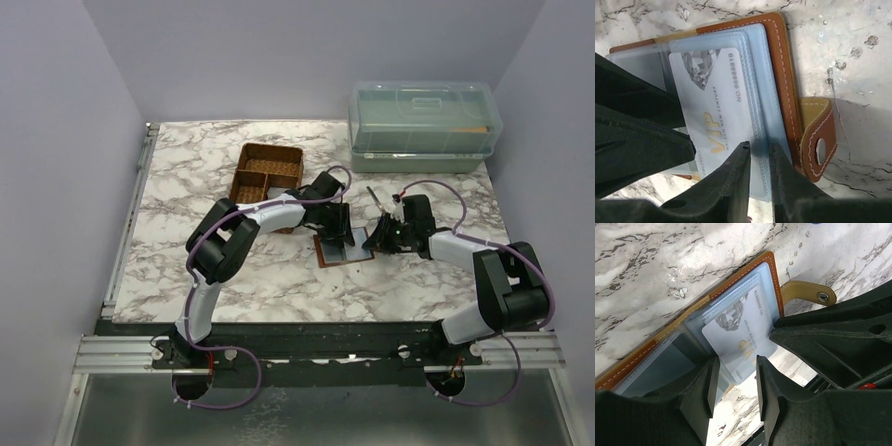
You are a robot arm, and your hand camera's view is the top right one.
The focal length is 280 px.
In a straight line, how far is the card near (x=715, y=110) from the fingertips, in millimetres?
34
